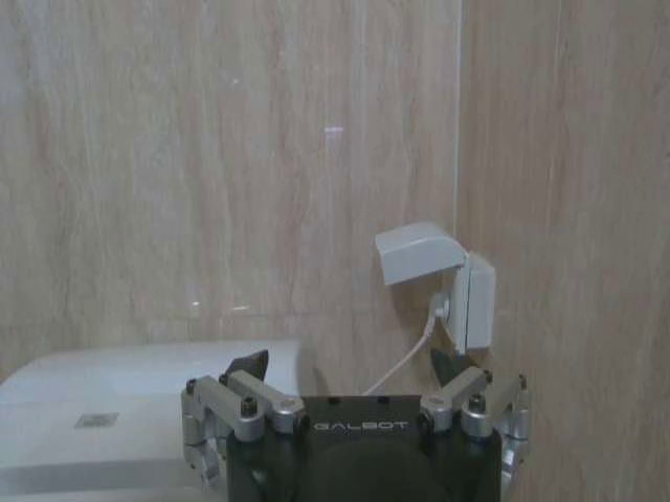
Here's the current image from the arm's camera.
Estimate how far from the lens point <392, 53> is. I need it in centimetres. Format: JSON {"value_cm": 56}
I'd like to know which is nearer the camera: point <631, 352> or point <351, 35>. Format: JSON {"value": "point <631, 352>"}
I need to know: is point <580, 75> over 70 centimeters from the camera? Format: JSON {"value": false}
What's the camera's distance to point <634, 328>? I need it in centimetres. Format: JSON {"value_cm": 25}
